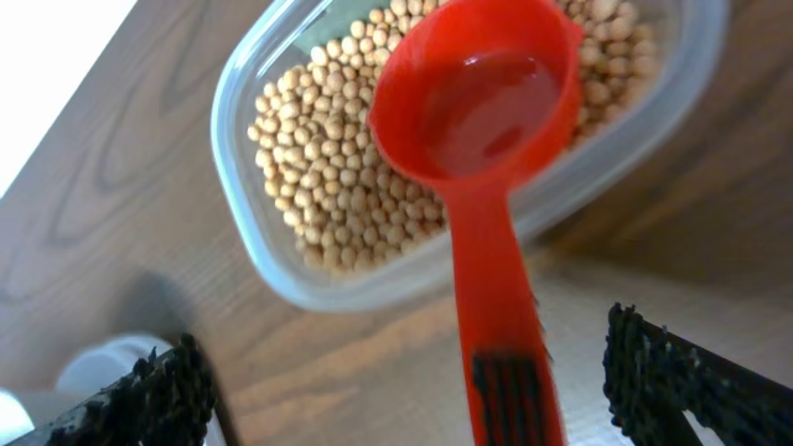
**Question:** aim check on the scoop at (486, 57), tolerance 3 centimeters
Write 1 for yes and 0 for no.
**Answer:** 0

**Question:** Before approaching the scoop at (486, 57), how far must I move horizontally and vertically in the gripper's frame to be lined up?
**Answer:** To center the scoop at (486, 57) on the tool axis, the gripper moves 3.2 centimeters right and 6.5 centimeters up.

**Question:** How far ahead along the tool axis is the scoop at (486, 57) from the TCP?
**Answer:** Measured along the approach axis, the fingertips are short of the scoop at (486, 57) by 7.6 centimeters.

